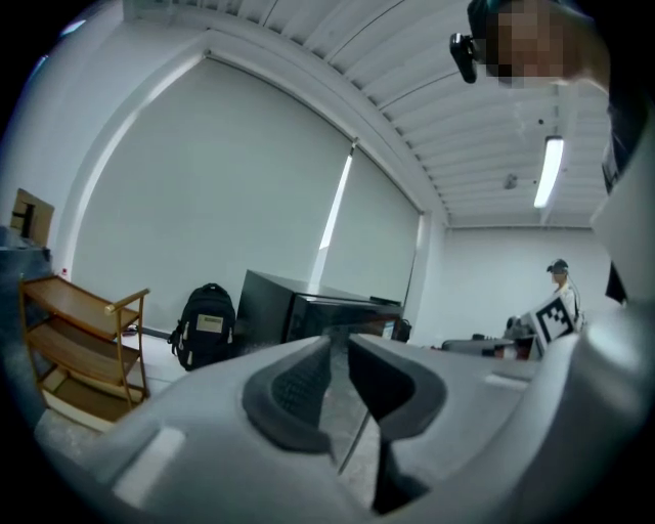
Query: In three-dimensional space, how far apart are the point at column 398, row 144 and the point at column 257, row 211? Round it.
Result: ~161 cm.
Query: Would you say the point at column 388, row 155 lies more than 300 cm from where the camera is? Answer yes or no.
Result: No.
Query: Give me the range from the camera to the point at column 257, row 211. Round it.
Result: ~89 cm.
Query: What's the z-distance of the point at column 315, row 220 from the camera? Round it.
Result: ~116 cm.
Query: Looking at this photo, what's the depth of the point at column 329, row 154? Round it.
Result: ~119 cm.
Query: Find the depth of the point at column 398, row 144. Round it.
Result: ~138 cm.
